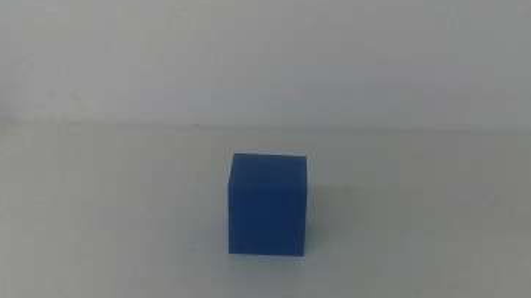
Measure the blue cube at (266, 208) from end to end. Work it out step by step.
Real size ≈ 6.6 cm
Endpoints: (265, 254), (269, 156)
Size in pixels = √((269 - 265)² + (254 - 156)²) = 98 px
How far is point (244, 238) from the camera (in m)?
0.431
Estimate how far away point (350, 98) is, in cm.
61.0
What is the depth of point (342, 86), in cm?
60.4
